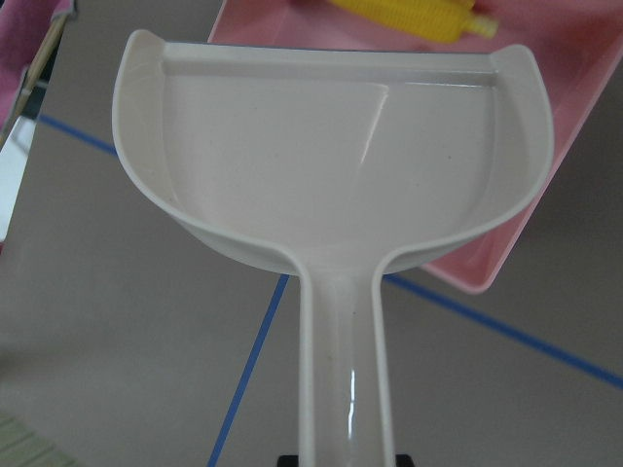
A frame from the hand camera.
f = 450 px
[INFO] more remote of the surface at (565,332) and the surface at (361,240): The surface at (565,332)
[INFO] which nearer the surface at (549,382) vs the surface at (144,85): The surface at (144,85)
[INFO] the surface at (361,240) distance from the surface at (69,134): 475 millimetres
